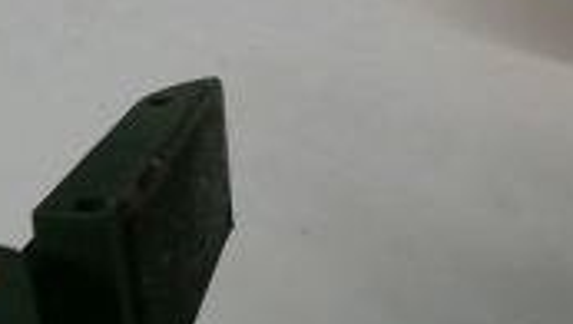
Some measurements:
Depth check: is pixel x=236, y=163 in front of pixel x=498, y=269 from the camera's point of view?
no
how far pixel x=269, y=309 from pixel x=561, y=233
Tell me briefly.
The distance from pixel x=269, y=309 to pixel x=561, y=233 is 7.0 centimeters.
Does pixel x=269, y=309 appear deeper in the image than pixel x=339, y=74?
no
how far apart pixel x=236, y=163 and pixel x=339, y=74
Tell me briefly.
Pixel x=339, y=74 lies at a distance from pixel x=236, y=163 of about 3.8 centimeters.
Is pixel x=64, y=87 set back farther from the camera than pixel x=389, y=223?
yes
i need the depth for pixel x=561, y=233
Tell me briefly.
Relative to the camera, pixel x=561, y=233 sits at a depth of 16.0 centimeters.
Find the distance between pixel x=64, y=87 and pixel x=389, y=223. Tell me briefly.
The segment joining pixel x=64, y=87 and pixel x=389, y=223 has a length of 11.4 centimeters.
